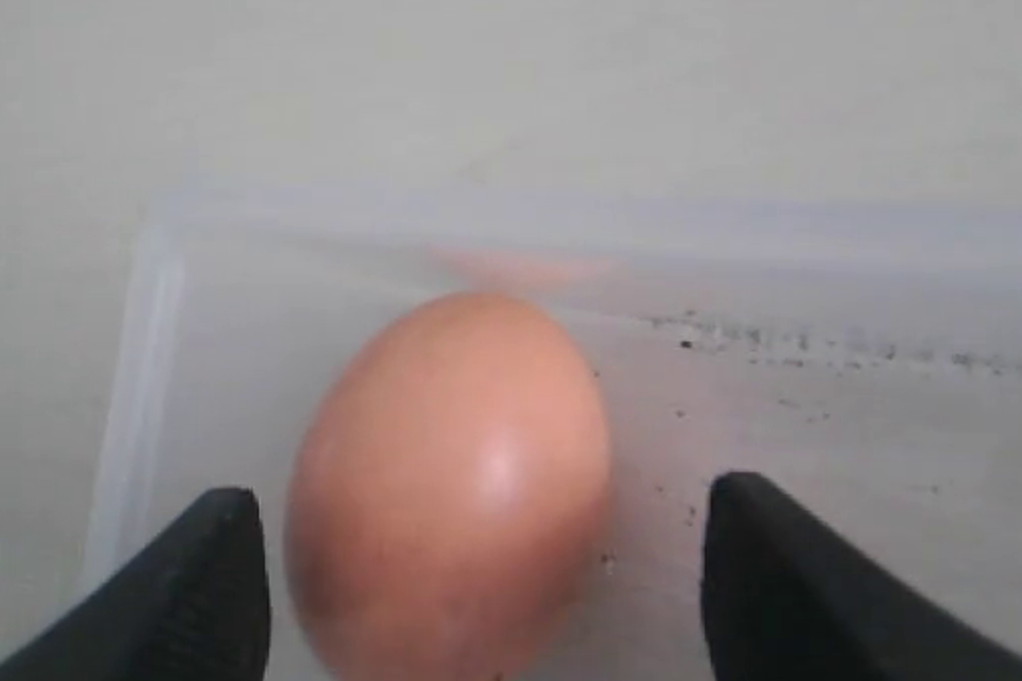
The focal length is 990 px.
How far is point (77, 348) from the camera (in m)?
0.23
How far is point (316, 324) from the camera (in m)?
0.19
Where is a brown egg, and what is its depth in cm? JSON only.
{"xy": [452, 489], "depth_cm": 11.3}
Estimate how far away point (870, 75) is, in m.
0.14
